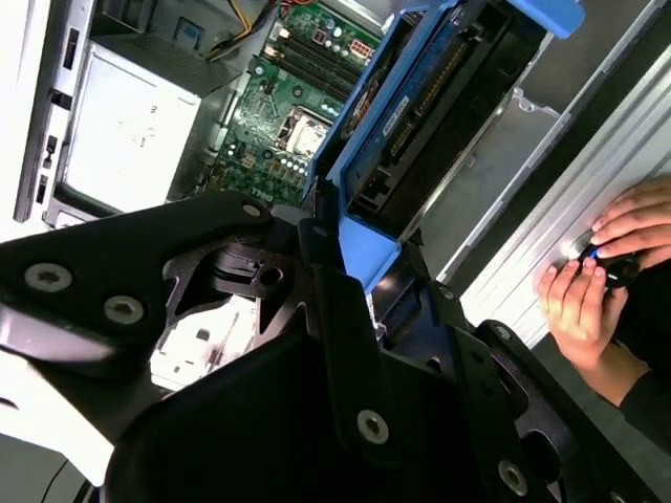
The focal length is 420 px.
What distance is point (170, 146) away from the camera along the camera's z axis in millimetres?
313

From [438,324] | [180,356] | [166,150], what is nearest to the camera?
[438,324]

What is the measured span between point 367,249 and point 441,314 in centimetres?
4.0

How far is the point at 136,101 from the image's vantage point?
11.69 inches

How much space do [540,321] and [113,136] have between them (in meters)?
0.573

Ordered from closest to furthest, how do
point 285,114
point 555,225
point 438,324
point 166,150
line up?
point 438,324
point 166,150
point 285,114
point 555,225

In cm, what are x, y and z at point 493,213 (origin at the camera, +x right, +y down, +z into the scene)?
(12.6, -2.9, 32.8)

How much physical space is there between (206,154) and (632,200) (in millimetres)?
485

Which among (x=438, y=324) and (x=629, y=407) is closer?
(x=438, y=324)

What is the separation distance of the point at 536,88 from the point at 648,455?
2.553 metres

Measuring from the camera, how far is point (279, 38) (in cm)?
39.1

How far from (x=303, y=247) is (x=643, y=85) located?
0.508m

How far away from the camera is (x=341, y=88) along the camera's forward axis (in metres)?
0.422

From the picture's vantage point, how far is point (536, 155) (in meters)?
0.306

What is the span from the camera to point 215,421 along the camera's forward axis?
0.062 meters

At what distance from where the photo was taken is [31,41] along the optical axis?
0.873 ft

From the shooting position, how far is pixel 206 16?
40.2 centimetres

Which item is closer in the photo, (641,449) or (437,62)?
(437,62)

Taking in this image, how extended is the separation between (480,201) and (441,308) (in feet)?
0.895

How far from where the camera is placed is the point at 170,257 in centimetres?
8.2

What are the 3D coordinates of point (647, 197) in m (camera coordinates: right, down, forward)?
(0.358, -0.059, 0.468)

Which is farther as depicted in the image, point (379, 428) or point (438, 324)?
point (438, 324)

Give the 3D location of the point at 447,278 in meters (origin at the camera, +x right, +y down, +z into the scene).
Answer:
(0.097, 0.025, 0.355)
